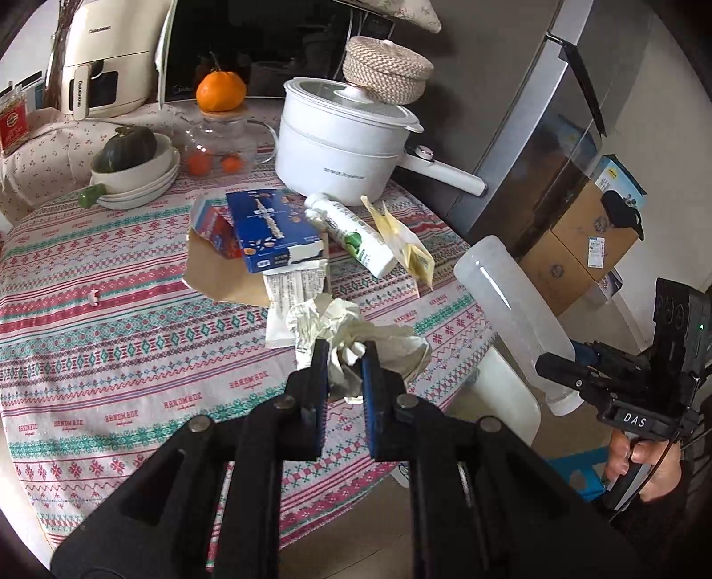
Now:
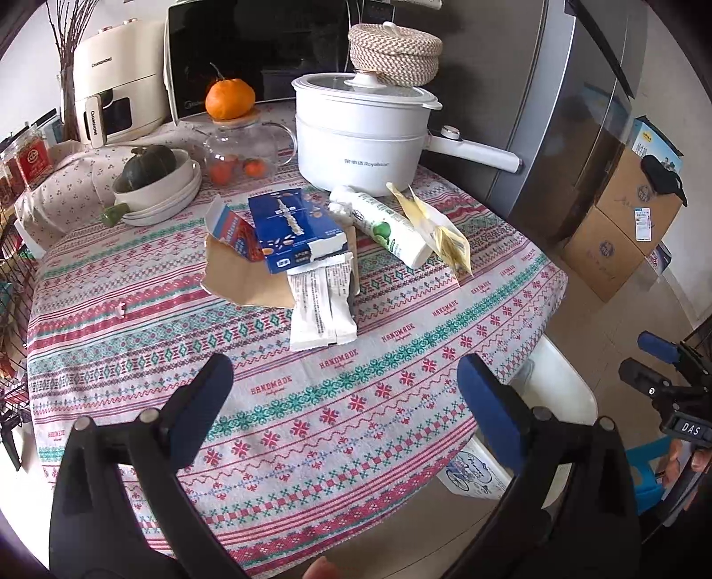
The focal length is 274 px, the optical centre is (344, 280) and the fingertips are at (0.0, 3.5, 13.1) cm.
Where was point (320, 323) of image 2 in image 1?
[294, 323]
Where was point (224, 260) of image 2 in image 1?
[202, 255]
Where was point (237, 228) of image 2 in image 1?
[217, 224]
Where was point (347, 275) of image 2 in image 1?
[321, 280]
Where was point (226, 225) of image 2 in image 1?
[207, 220]
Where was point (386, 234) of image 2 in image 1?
[356, 244]
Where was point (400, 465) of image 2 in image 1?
[368, 455]
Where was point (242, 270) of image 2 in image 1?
[218, 266]
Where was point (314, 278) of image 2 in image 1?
[291, 280]
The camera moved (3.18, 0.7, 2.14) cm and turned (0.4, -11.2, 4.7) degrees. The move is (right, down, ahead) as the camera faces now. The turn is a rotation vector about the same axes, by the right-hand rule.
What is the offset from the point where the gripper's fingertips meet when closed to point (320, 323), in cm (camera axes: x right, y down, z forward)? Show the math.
Match in image 1: (294, 323)
Lens distortion: small
Corrected for the turn = (294, 323) rotated by (-0.4, 11.2, -4.7) degrees = (352, 326)
Disparity in x = 352 - 320 = 32 px
Pixels from centre = 352 - 344 = 8 px
Depth = (focal length * move right - pixels from centre * move ahead) / disparity = (274 * 3.18 - 8 * 2.14) / 32 = (871.32 - 17.12) / 32 = 854.2 / 32 = 26.7 cm
Right of the camera = (x - centre x) * depth / focal length = (320 - 344) * 26.7 / 274 = -2.3 cm
Down from the camera = (y - centre y) * depth / focal length = (323 - 280) * 26.7 / 274 = 4.2 cm
Offset = (right, down, depth) - fingertips = (-2.3, 4.2, 26.7) - (0.0, 3.5, 13.1) = (-2.3, 0.7, 13.6) cm
Would the fingertips close on that exact spot? no
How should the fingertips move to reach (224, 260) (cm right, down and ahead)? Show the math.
Match in image 1: (202, 255)
Lens distortion: too large to triangulate
Depth ≈ 29.2 cm
Right of the camera ≈ -13.8 cm
Down from the camera ≈ -2.2 cm
Offset = (right, down, depth) - fingertips = (-13.8, -2.2, 29.2) - (0.0, 3.5, 13.1) = (-13.8, -5.7, 16.1) cm
Would the fingertips close on that exact spot? no
